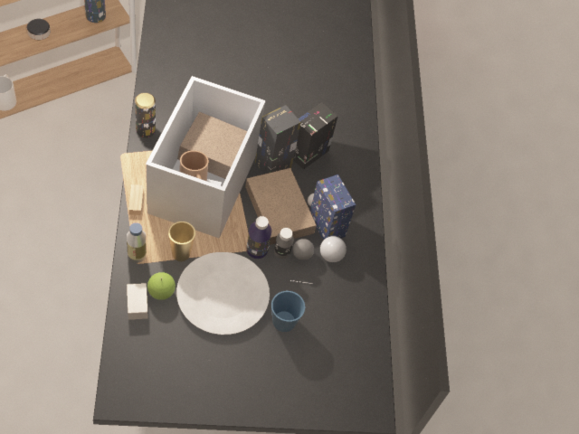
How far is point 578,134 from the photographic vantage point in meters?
3.938

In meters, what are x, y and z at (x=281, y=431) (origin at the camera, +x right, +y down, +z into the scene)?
(-0.018, 0.498, 2.120)

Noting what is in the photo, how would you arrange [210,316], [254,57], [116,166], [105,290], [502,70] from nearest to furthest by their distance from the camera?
[210,316]
[254,57]
[105,290]
[116,166]
[502,70]

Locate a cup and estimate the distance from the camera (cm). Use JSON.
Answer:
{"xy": [287, 310], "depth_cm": 225.9}

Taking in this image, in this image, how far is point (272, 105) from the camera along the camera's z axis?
8.577 ft

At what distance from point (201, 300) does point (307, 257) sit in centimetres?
29.0

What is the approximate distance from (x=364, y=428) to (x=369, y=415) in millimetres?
34

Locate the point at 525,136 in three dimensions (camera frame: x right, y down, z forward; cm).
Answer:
(100.3, -34.5, 389.7)

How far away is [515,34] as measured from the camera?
4.217 m

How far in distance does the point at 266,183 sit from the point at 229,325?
41.3 cm

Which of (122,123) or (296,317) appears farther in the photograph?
(122,123)

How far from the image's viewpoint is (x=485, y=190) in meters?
3.716

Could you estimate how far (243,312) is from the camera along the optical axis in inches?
88.41

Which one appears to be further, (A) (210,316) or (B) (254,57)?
(B) (254,57)

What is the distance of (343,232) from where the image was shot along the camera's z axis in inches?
93.62

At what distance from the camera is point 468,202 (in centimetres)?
367.2

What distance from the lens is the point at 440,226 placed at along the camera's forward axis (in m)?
3.595

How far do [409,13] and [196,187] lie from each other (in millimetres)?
768
